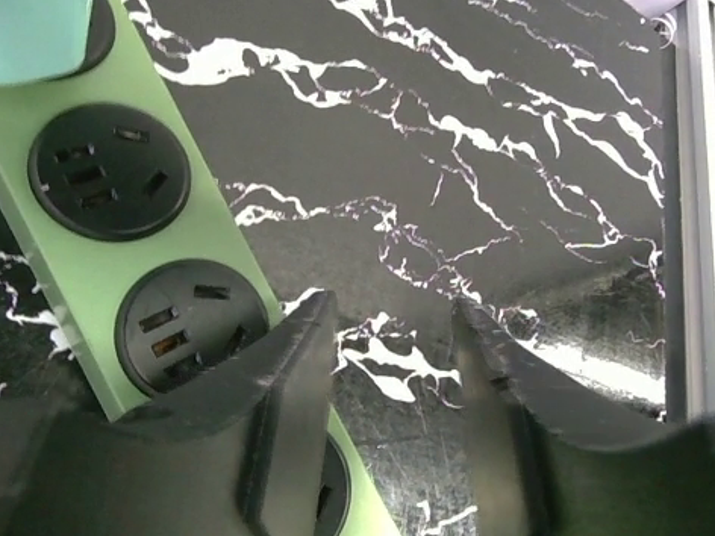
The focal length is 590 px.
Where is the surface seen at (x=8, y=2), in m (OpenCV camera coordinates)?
(-0.065, -0.050, 0.112)

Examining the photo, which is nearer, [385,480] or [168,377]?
[168,377]

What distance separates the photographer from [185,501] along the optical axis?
0.181 feet

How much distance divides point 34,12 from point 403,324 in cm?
14.2

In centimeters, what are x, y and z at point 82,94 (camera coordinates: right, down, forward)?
(-6.9, -4.4, 15.2)

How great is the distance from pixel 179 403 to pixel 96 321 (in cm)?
7.0

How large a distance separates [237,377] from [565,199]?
216 mm

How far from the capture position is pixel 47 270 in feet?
0.466

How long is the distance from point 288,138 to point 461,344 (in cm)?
10.7

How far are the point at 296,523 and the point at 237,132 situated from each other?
13.6 centimetres

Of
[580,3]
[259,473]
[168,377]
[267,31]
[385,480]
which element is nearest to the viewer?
[259,473]

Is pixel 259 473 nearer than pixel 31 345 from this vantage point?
Yes

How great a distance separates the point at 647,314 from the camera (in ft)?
0.900

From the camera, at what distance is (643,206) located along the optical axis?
29.4cm

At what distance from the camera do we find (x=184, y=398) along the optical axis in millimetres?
83

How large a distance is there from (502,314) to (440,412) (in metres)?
0.049

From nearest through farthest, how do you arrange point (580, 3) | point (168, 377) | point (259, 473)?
point (259, 473), point (168, 377), point (580, 3)

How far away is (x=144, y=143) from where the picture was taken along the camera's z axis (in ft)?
0.503

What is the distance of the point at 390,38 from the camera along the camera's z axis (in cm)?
24.3

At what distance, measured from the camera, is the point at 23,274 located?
0.162m

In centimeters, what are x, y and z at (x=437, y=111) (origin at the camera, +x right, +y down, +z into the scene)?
(3.4, -6.6, 24.5)

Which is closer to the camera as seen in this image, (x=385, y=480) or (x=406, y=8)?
(x=385, y=480)

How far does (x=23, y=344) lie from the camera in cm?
15.8
